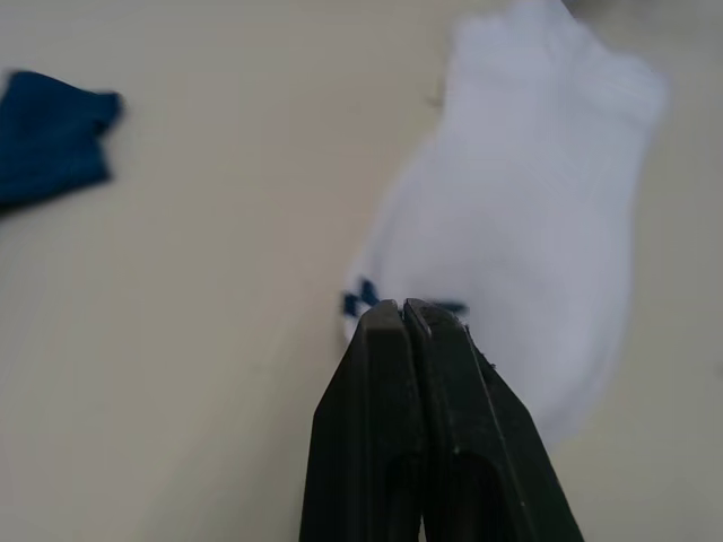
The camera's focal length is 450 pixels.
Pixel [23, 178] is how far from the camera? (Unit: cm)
19.4 cm
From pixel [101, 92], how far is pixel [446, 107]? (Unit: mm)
181 mm
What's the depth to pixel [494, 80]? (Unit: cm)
20.3 cm
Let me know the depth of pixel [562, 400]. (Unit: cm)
11.6 cm
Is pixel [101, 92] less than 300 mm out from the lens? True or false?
True
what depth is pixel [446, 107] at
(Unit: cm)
21.4 cm
